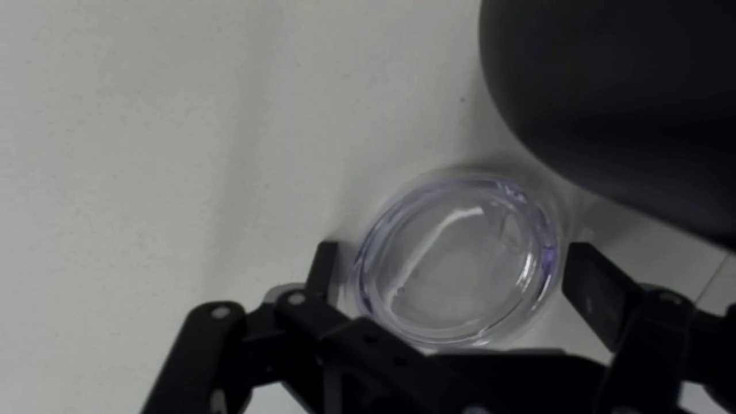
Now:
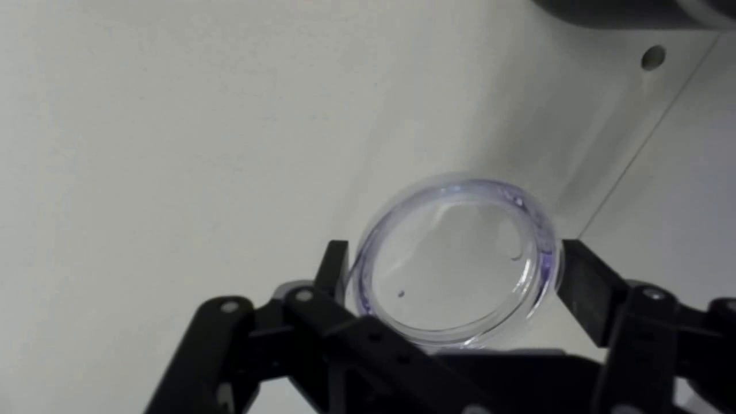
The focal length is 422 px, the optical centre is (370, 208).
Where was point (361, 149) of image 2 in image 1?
hidden
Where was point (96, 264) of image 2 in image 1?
out of view
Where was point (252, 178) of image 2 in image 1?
hidden
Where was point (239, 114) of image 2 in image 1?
[134, 319]
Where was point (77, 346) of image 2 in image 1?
out of view
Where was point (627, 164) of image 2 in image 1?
hidden
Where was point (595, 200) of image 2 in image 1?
hidden
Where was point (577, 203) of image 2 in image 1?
hidden
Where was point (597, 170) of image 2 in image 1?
hidden
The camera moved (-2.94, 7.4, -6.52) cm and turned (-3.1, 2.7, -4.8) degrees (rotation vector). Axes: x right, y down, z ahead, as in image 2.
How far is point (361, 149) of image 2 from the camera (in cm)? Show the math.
Match in image 1: hidden, so can't triangulate
Estimated depth ≈ 23.8 cm
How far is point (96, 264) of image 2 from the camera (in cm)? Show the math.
Match in image 1: out of view, so can't triangulate
Estimated depth ≈ 24.7 cm
